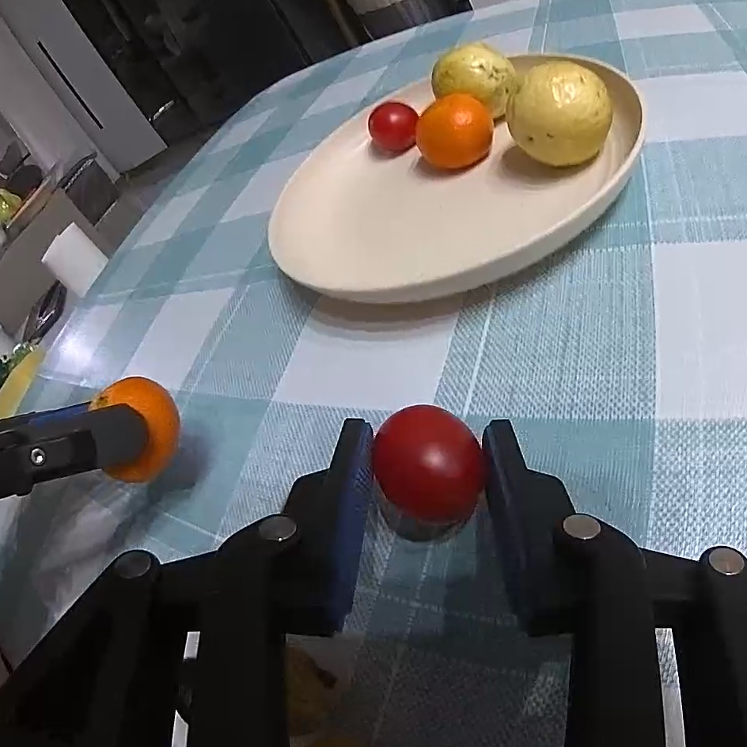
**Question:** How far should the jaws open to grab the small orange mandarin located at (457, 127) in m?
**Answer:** 0.04

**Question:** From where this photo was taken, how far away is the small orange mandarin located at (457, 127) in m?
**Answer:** 0.25

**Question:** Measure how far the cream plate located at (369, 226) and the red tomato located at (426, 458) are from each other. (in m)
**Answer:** 0.18

